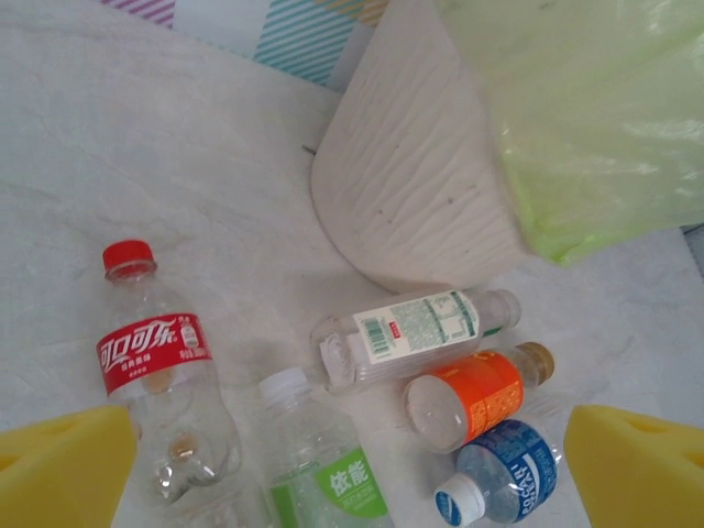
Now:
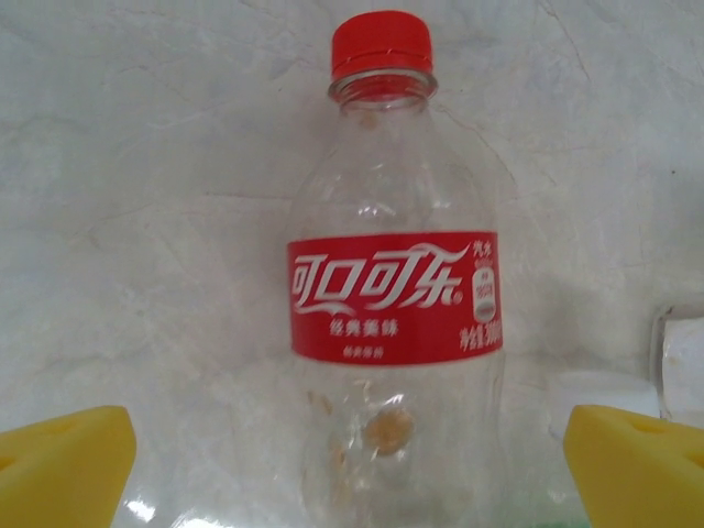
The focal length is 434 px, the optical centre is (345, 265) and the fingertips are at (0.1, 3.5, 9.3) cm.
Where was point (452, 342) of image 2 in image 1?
[176, 356]
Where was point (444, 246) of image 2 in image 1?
[164, 320]
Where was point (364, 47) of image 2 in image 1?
[117, 256]
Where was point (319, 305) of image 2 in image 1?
[115, 362]
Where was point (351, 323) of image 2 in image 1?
[130, 362]
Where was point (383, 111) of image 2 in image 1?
[135, 281]
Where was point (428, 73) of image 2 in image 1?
[151, 259]
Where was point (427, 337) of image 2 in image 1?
[164, 356]
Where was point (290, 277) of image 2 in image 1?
[100, 359]
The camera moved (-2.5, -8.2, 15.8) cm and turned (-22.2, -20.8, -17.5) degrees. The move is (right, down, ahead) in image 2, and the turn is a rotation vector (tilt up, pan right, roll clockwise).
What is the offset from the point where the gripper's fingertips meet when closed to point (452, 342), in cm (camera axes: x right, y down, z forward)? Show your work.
Match in image 1: (176, 356)
Lens distortion: small
Corrected for the turn = (176, 356) rotated by (22.2, 20.8, 17.5) degrees = (347, 157)
Shift in y = 157 - 342 = -185 px
Pixels from centre = 157 - 265 = -108 px
Depth = (focal length * move down - pixels from centre * move ahead) / shift = (434 * (-8.2) - (-108) * 15.8) / (-185) = (-3558.8 - (-1706.4)) / (-185) = -1852.4 / (-185) = 10.0 cm
Right of the camera = (x - centre x) * depth / focal length = (452 - 345) * 10.0 / 434 = 2.5 cm
Down from the camera = (y - centre y) * depth / focal length = (342 - 265) * 10.0 / 434 = 1.8 cm
Offset = (right, down, depth) - fingertips = (2.5, 1.8, 10.0) - (0.1, 3.5, 9.3) = (2.4, -1.7, 0.7) cm
Is that point where the fingertips would close? maybe
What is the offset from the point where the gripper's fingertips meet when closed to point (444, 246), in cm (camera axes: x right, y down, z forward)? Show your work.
Match in image 1: (164, 320)
Lens distortion: small
Corrected for the turn = (164, 320) rotated by (22.2, 20.8, 17.5) degrees = (345, 120)
Shift in y = 120 - 246 = -126 px
Pixels from centre = 120 - 265 = -145 px
Depth = (focal length * move down - pixels from centre * move ahead) / shift = (434 * (-8.2) - (-145) * 15.8) / (-126) = (-3558.8 - (-2291)) / (-126) = -1267.8 / (-126) = 10.1 cm
Right of the camera = (x - centre x) * depth / focal length = (444 - 345) * 10.1 / 434 = 2.3 cm
Down from the camera = (y - centre y) * depth / focal length = (246 - 265) * 10.1 / 434 = -0.4 cm
Offset = (right, down, depth) - fingertips = (2.3, -0.4, 10.1) - (0.1, 3.5, 9.3) = (2.2, -3.9, 0.8) cm
Is that point where the fingertips would close? no
